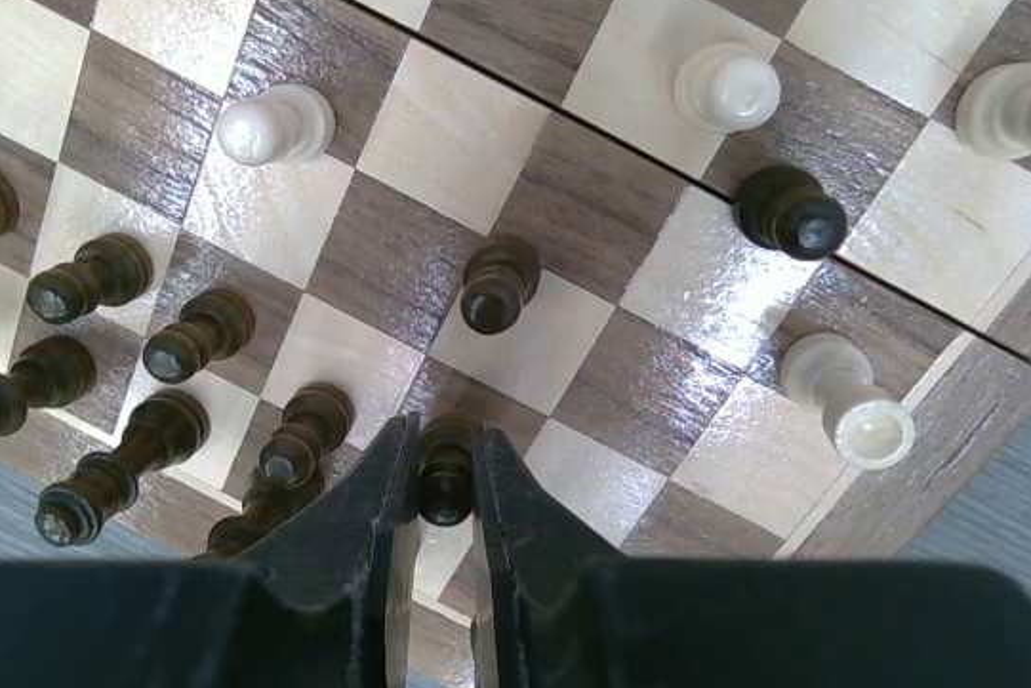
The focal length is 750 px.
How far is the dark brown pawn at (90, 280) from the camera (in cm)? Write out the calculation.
Actual span ≈ 2.7 cm
Opposite edges: (33, 309), (146, 253)
Span in pixels = √((146 - 33)² + (309 - 253)²) = 126 px
Distance from the camera = focal length × actual span / span in pixels = 750 × 2.7 / 126 = 16.1 cm
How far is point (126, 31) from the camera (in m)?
0.150
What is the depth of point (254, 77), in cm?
14.9
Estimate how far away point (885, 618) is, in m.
0.033
